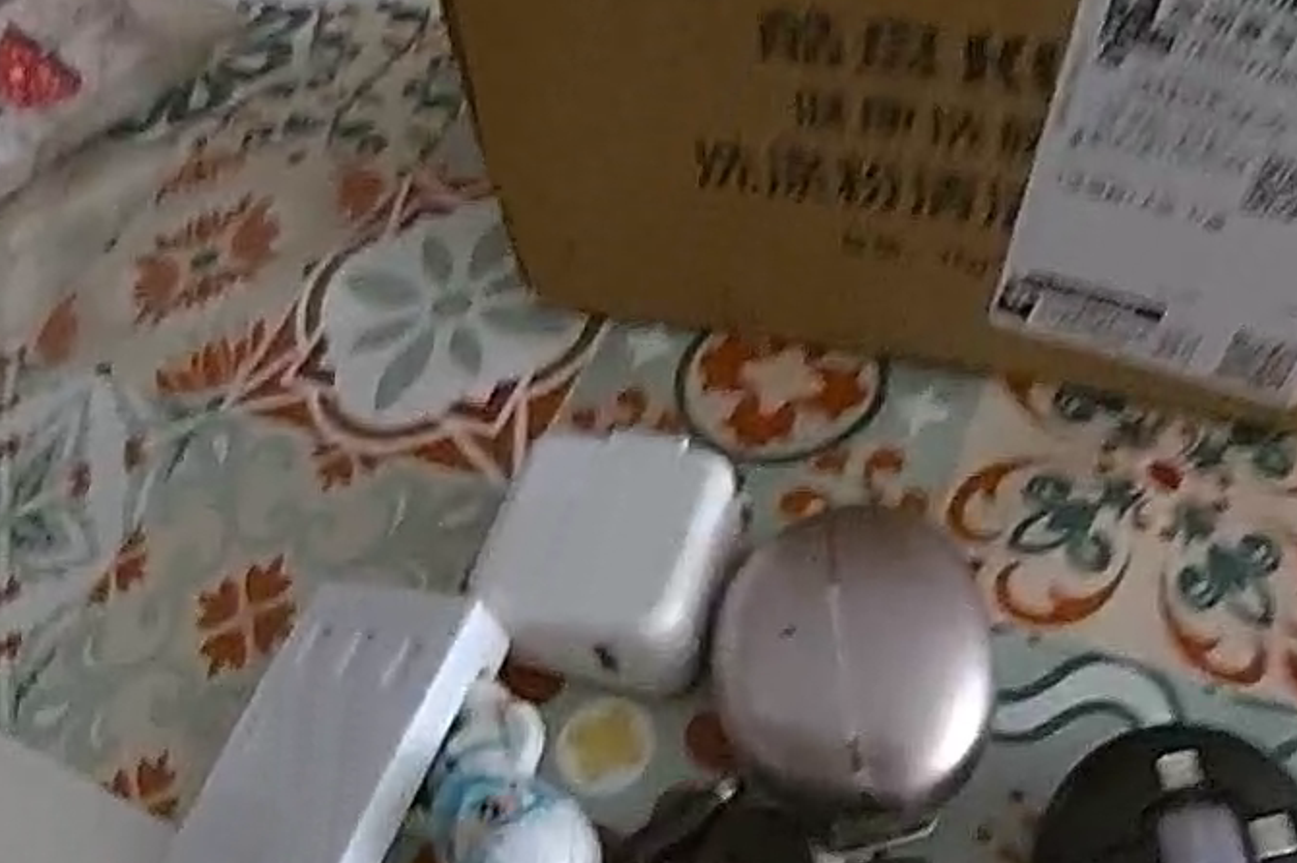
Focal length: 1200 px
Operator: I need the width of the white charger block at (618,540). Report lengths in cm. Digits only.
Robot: 4.6
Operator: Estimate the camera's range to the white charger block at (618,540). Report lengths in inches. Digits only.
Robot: 8.6
